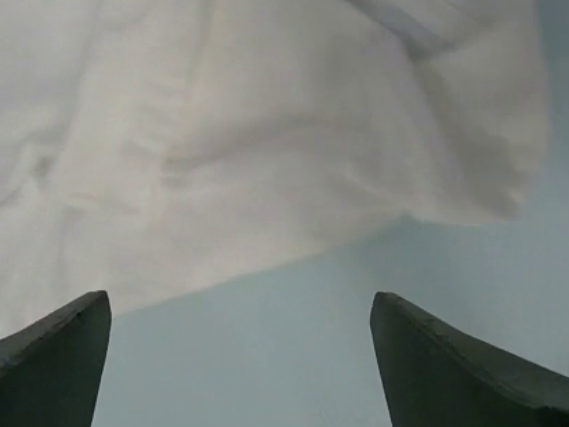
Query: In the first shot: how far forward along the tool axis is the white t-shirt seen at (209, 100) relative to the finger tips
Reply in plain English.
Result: 0.132 m ahead.
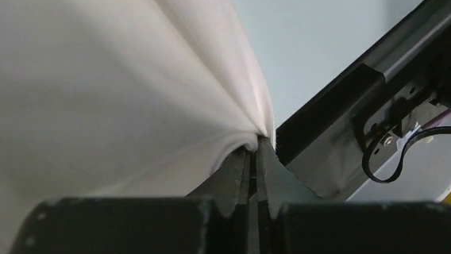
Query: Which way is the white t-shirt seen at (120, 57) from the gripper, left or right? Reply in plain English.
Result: left
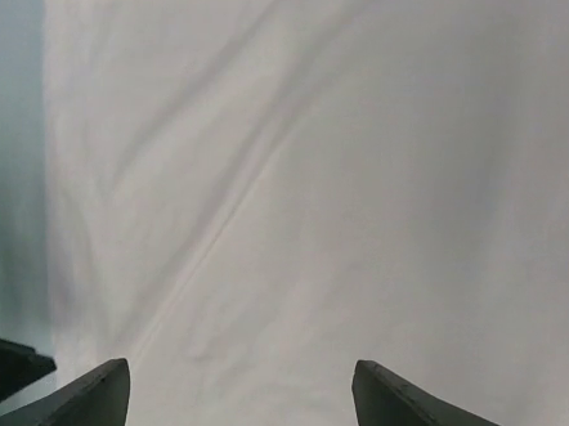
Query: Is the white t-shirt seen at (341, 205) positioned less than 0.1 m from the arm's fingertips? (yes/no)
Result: no
